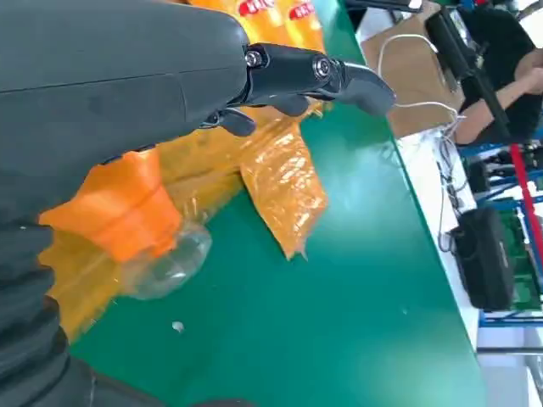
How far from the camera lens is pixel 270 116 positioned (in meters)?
0.428

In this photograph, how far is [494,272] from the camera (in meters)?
0.882

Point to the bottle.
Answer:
(117, 213)

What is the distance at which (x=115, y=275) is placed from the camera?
0.266 meters

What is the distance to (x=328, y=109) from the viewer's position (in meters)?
0.551

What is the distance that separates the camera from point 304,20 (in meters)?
0.388

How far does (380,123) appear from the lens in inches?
26.95
